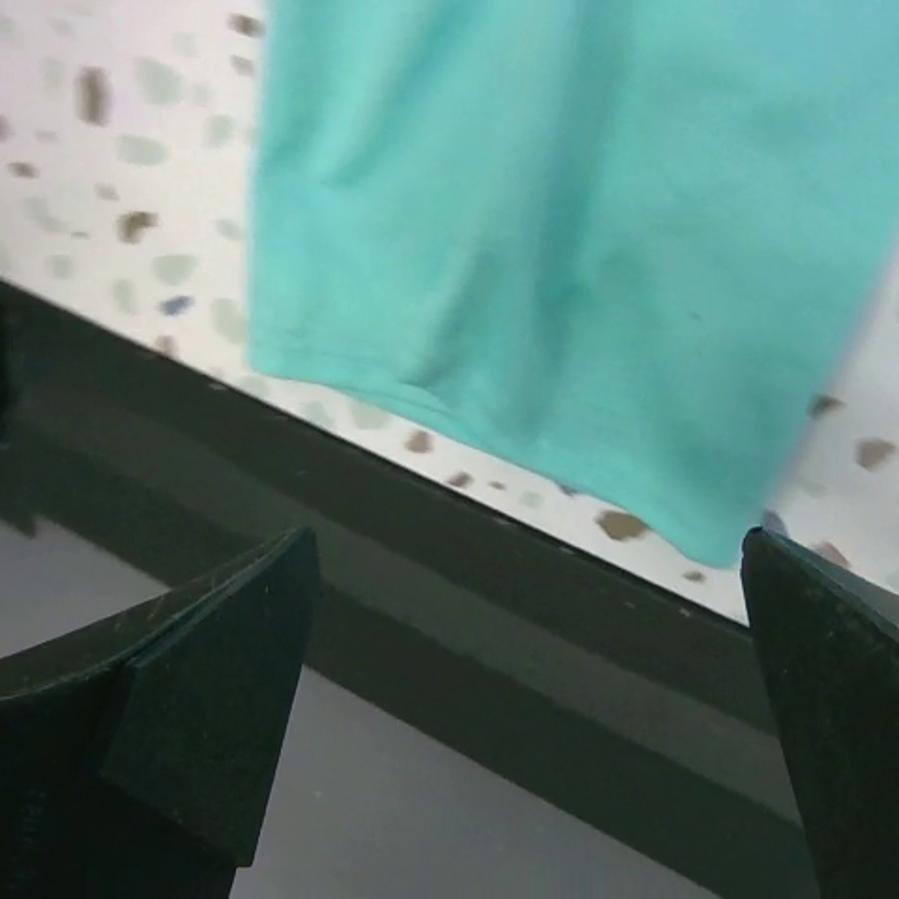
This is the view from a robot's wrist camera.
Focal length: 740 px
<question>Identify whether the fabric at [581, 235] is left or right of the gripper in the image.</question>
<answer>right</answer>
<question>how far is the fabric at [581, 235] in front of gripper along the direction its pointing
Measure in metres.</question>
<answer>approximately 0.111 metres</answer>
